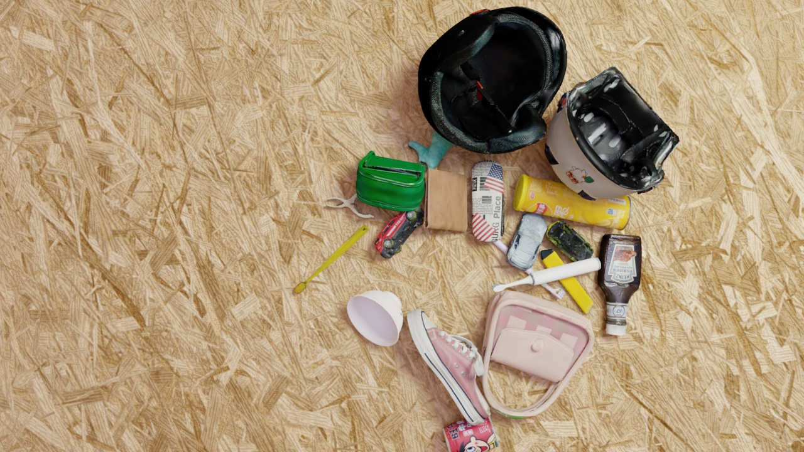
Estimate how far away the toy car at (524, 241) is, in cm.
111.8
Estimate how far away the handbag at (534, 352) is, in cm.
109.8
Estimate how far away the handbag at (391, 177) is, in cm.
109.5
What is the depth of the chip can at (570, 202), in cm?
111.4
